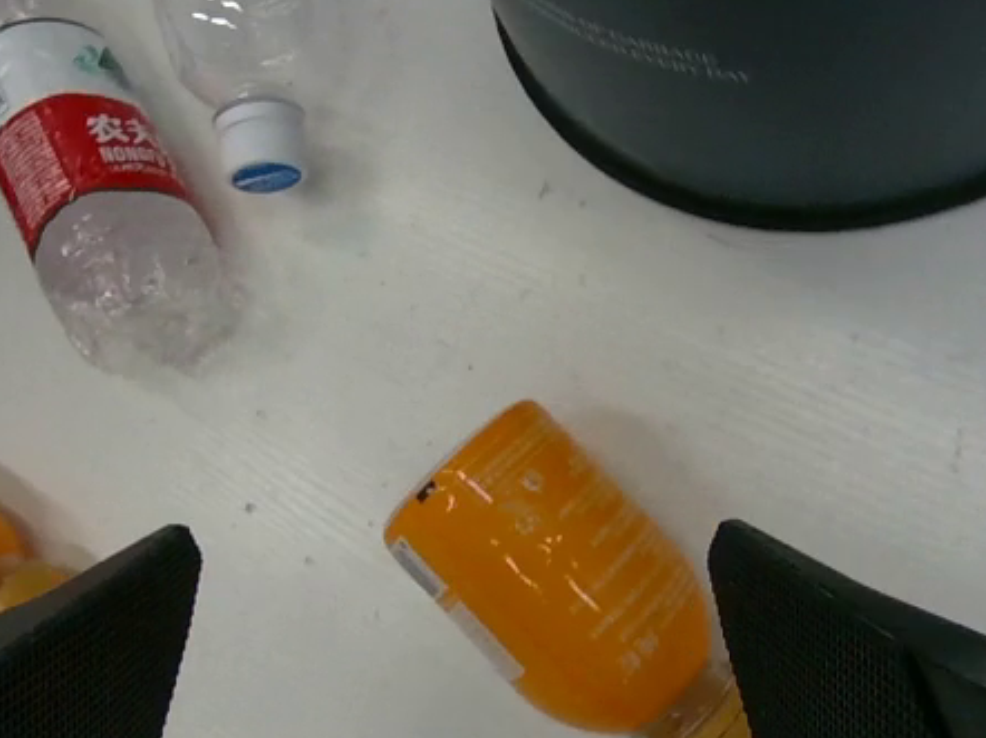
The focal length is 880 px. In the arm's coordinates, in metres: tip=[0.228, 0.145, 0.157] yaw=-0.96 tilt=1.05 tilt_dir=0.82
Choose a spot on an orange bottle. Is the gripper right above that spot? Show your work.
Orange bottle: at (556, 574)
Going straight down, the gripper lands at: (571, 526)
Offset right in the image: about -0.004 m
Offset up in the image: about -0.013 m
Image right, in the arm's axes = (cos(yaw), sin(yaw)) = (cos(-0.96), sin(-0.96)) = (0.574, -0.819)
Image up, in the arm's axes = (-sin(yaw), cos(yaw)) = (0.819, 0.574)
Move = offset right * image right + offset up * image up = -0.004 * (0.574, -0.819) + (-0.013) * (0.819, 0.574) = (-0.013, -0.004) m
New position = tip + move = (0.228, 0.145) + (-0.013, -0.004) = (0.215, 0.141) m
Length of the move = sqrt((-0.013)^2 + (-0.004)^2) = 0.014 m
Lined up (within 0.02 m)? 0.014 < 0.02, so yes
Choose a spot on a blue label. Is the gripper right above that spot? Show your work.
Blue label: at (262, 177)
Going straight down, the gripper lands at: (571, 526)
Offset right in the image: about -0.115 m
Offset up in the image: about 0.122 m
Image right, in the arm's axes = (cos(yaw), sin(yaw)) = (cos(-0.96), sin(-0.96)) = (0.574, -0.819)
Image up, in the arm's axes = (-sin(yaw), cos(yaw)) = (0.819, 0.574)
Move = offset right * image right + offset up * image up = -0.115 * (0.574, -0.819) + 0.122 * (0.819, 0.574) = (0.034, 0.164) m
New position = tip + move = (0.228, 0.145) + (0.034, 0.164) = (0.262, 0.309) m
Length of the move = sqrt(0.034^2 + 0.164^2) = 0.167 m
Lined up (within 0.02 m)? 0.167 >= 0.02, so no
